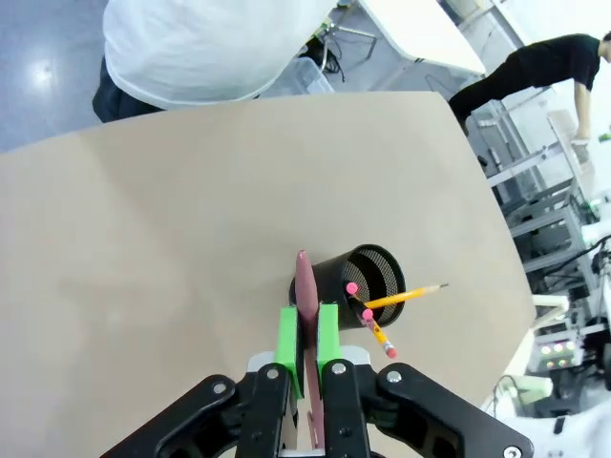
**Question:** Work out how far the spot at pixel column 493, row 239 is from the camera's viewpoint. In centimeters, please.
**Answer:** 67.3 cm, roughly.

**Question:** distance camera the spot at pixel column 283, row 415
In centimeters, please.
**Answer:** That's 8.8 cm.

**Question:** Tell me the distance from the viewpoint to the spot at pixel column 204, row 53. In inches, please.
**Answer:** 16.2 in.

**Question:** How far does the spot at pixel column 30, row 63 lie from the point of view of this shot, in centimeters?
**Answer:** The camera is 108.0 cm from the spot at pixel column 30, row 63.

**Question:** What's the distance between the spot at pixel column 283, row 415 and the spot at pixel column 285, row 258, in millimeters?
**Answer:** Looks like 312 mm.

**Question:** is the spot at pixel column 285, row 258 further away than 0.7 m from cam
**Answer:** no

